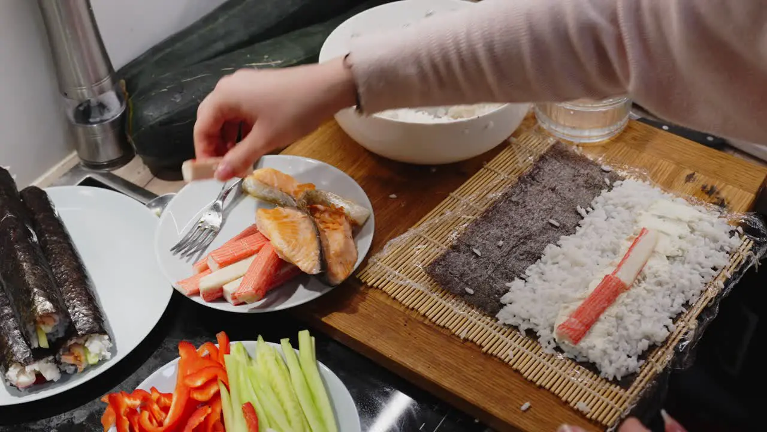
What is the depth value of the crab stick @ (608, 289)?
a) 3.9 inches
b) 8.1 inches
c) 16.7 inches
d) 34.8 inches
d)
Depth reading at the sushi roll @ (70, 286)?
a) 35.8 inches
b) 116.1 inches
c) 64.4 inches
a)
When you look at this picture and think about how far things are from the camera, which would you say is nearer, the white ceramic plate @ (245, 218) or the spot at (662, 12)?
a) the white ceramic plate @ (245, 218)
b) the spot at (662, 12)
b)
